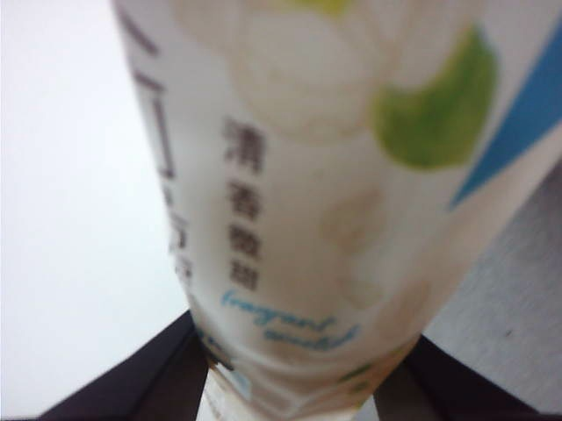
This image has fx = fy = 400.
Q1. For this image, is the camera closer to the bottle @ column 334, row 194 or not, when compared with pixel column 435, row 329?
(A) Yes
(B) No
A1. (A)

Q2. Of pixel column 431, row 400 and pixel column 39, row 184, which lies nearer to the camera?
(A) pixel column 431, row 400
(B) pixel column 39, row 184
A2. (A)

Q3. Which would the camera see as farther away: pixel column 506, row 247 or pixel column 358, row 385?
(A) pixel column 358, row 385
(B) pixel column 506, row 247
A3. (B)

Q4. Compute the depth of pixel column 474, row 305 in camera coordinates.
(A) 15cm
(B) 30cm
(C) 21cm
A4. (B)

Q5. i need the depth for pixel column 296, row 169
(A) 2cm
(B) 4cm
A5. (B)

